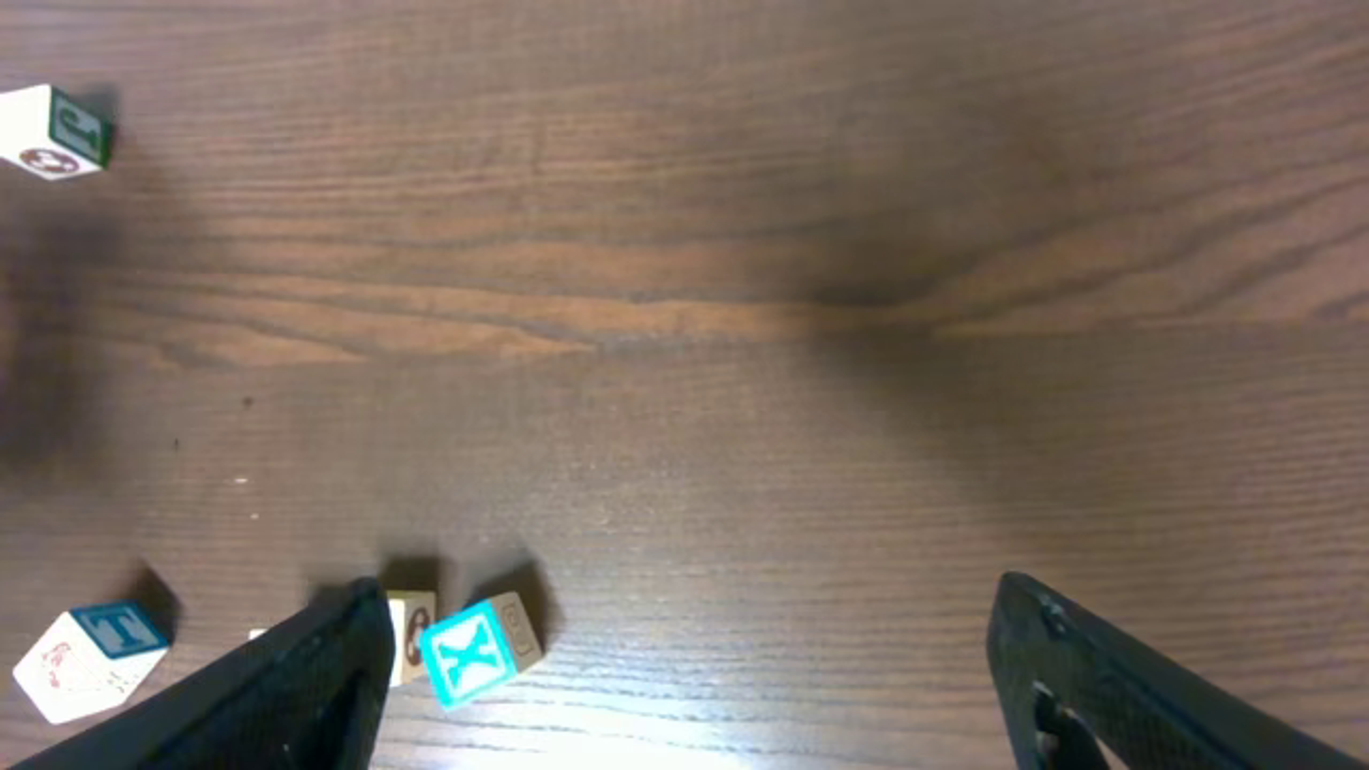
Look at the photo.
For a 2 cm opening, is the paw-print block at <482, 649> narrow enough?
Answer: No.
